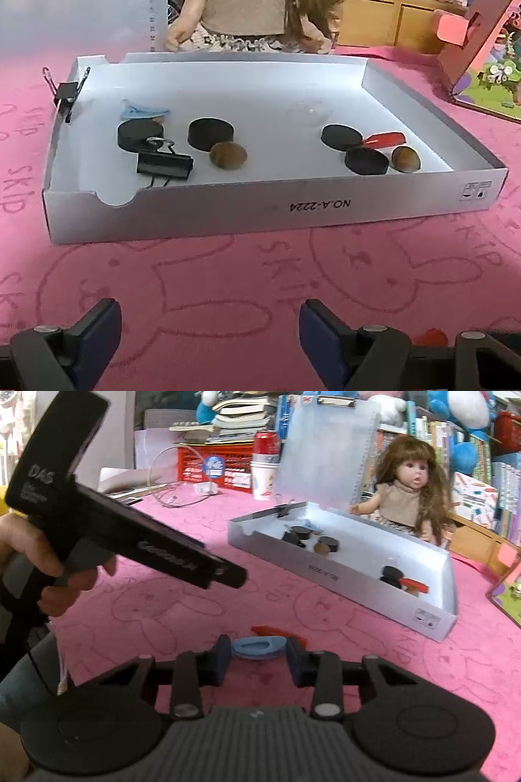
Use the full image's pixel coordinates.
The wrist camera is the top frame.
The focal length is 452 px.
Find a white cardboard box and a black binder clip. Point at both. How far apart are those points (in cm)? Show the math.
White cardboard box: pixel (275, 205), depth: about 24.4 cm
Black binder clip: pixel (165, 166), depth: about 28.5 cm
Offset across the image: about 7.0 cm
Depth offset = 28.5 - 24.4 = 4.1 cm
Distance = sqrt(offset across the image^2 + depth offset^2) = sqrt(7.0^2 + 4.1^2) = 8.1 cm
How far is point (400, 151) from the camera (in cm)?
32.1
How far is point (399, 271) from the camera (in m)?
0.236
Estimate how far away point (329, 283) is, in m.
0.225
